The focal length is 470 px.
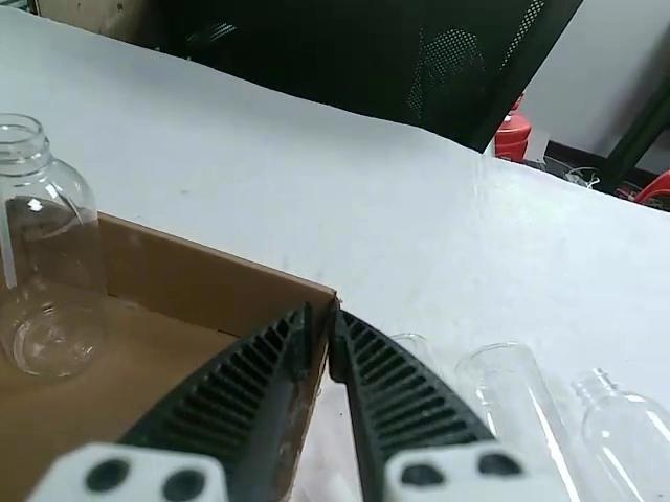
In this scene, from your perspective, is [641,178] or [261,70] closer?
[261,70]

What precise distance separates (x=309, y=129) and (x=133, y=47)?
0.189 metres

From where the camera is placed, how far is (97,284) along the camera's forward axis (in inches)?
8.40

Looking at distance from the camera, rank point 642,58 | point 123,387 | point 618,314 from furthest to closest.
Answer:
point 642,58, point 618,314, point 123,387

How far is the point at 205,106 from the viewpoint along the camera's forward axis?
39.8 centimetres

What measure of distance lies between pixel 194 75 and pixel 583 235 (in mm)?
368

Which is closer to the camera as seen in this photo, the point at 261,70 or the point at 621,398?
the point at 621,398

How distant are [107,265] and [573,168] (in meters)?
2.369

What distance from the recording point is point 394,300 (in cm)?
28.8

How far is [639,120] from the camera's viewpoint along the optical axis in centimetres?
204.0

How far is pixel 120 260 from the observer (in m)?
0.216

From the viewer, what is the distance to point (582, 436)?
0.250 metres

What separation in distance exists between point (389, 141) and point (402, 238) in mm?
132

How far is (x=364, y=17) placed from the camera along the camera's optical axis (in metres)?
0.462

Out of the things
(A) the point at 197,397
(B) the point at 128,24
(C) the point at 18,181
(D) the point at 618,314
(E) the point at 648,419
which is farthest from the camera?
(B) the point at 128,24

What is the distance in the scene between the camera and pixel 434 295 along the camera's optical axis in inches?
11.82

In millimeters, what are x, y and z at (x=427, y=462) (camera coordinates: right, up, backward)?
(13, -33, -73)

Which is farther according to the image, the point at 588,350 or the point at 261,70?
the point at 261,70

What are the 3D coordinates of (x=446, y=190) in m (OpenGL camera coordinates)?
(0.085, 0.051, -0.393)

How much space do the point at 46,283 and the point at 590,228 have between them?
0.395m

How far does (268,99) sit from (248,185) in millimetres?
132

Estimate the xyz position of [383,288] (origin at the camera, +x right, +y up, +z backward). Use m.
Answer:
(0.025, -0.023, -0.294)

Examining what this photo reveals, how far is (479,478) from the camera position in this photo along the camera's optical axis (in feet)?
0.229
